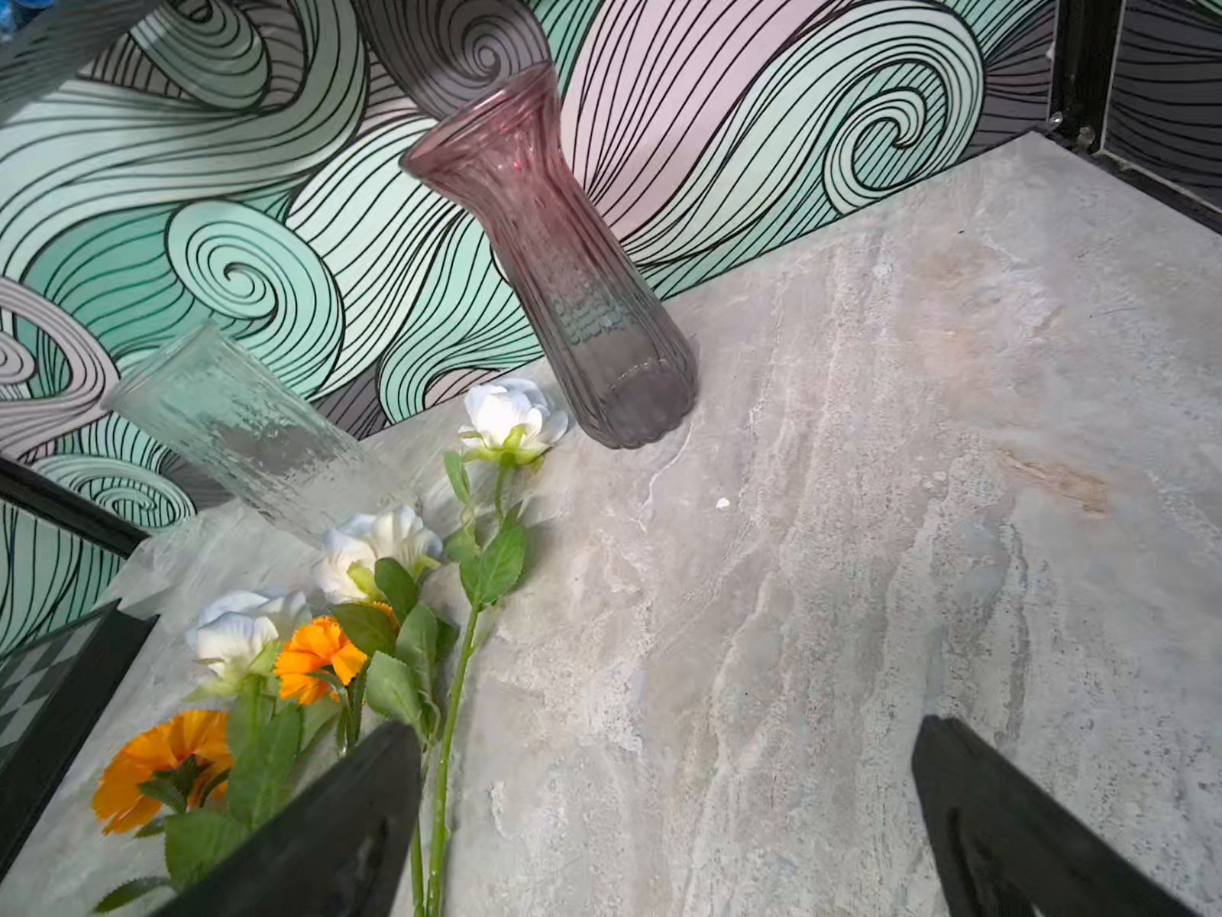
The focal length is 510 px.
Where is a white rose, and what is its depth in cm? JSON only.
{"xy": [507, 403], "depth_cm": 40.8}
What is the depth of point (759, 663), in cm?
25.9
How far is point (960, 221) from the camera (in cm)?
40.5
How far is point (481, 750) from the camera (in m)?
0.291
